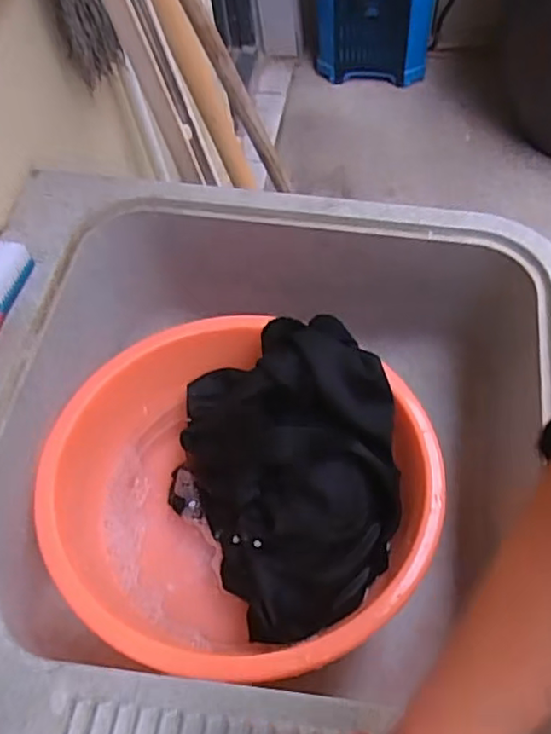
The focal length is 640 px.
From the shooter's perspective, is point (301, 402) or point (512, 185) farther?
point (512, 185)

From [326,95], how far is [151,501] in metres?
1.778

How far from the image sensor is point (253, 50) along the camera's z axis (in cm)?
223.9

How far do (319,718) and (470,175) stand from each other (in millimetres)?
1753

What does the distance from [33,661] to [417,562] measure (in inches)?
13.03

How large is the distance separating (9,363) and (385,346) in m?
0.406

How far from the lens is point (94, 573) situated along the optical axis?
24.02 inches

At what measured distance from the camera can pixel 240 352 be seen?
705 mm

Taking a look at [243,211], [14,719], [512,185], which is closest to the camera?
[14,719]

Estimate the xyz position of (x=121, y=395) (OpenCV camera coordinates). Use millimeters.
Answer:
(-161, 39, 700)

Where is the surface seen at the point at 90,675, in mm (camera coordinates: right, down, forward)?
(-147, 252, 499)

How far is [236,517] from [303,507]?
7.2 centimetres

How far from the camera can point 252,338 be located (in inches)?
27.50

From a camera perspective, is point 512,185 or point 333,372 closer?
point 333,372

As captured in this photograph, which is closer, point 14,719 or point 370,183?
point 14,719

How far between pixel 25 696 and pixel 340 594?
27.6cm

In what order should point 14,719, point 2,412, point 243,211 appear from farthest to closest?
point 243,211 > point 2,412 > point 14,719

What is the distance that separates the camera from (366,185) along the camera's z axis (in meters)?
1.937

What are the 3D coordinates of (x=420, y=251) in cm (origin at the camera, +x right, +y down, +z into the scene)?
(15.3, -11.3, 68.1)

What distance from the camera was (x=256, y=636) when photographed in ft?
1.871

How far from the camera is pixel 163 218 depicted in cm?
71.5

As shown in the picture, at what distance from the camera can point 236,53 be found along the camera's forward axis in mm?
2212

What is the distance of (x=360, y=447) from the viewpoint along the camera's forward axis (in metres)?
0.615
